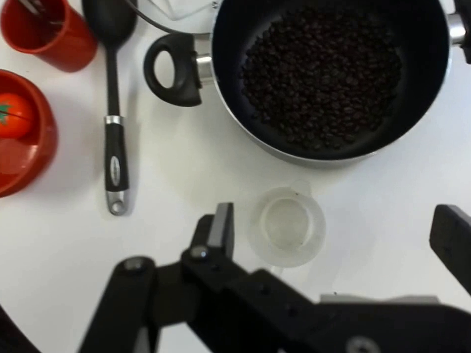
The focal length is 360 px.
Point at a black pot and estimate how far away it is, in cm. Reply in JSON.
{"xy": [431, 31], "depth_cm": 39.2}
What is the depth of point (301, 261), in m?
0.46
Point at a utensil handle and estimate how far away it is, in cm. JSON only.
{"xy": [116, 169], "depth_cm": 46.7}
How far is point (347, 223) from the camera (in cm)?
46.1
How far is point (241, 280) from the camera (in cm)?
9.6
